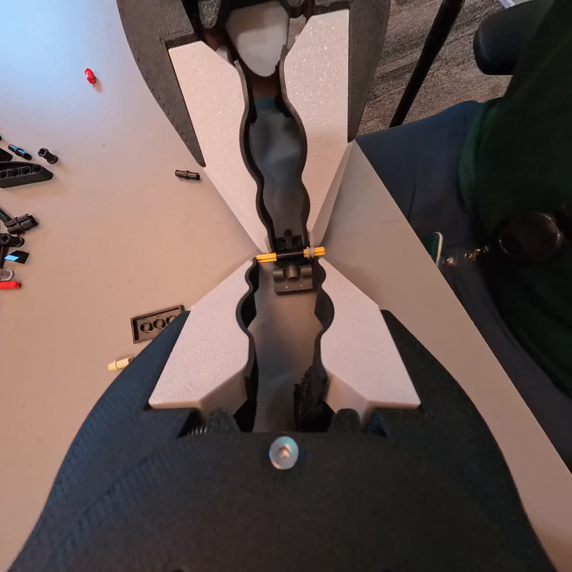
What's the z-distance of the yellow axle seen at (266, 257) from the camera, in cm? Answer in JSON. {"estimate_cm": 13.7}
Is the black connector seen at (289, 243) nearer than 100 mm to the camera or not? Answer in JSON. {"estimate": false}
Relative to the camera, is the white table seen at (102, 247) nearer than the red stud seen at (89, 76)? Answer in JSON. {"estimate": true}
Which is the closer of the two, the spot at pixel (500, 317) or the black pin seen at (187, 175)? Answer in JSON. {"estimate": "black pin seen at (187, 175)"}
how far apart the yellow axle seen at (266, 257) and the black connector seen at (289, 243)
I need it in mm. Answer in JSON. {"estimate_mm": 17}
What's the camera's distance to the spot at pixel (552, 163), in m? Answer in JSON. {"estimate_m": 0.140}
